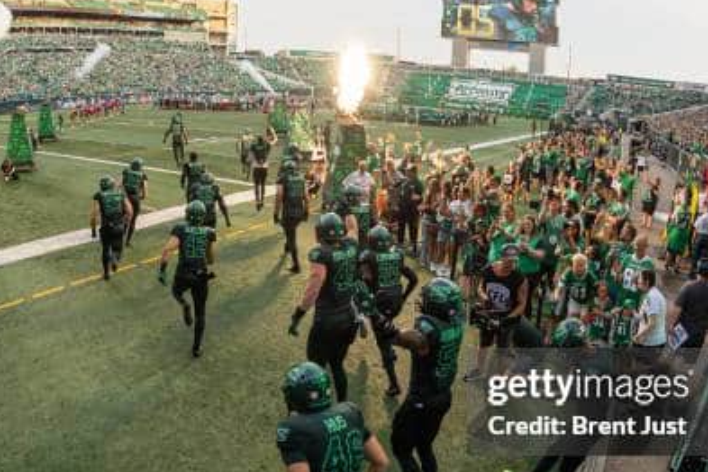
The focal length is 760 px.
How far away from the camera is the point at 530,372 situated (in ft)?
25.7

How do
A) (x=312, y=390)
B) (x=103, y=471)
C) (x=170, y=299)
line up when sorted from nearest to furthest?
(x=312, y=390) → (x=103, y=471) → (x=170, y=299)

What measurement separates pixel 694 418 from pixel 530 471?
64.3 inches

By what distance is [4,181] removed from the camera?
22869mm

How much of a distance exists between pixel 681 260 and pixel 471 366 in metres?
7.25

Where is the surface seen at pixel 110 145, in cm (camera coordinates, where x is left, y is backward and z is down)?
(1030, -3256, -383)

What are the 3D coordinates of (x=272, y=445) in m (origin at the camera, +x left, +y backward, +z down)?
(0.83, -7.64, 2.14)

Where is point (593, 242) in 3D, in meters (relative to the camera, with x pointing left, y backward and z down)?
(-3.45, -10.86, 0.09)

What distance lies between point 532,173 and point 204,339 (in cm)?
1570

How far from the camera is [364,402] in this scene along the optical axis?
871cm

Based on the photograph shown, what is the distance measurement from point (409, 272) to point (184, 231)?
279 cm

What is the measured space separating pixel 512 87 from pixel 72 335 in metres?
74.3

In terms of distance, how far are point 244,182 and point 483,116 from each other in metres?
40.1

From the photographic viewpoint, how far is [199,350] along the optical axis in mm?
9921

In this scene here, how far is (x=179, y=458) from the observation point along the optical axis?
7.31 m

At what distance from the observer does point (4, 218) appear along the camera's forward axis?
58.6ft

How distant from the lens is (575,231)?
11464 mm

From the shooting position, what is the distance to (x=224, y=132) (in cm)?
4060

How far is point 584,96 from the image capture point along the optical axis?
76.5m

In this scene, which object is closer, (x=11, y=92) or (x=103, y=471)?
(x=103, y=471)

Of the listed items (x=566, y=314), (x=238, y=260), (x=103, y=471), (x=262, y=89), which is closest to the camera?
(x=103, y=471)

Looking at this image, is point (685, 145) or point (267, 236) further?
point (685, 145)

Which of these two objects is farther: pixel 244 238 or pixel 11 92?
pixel 11 92
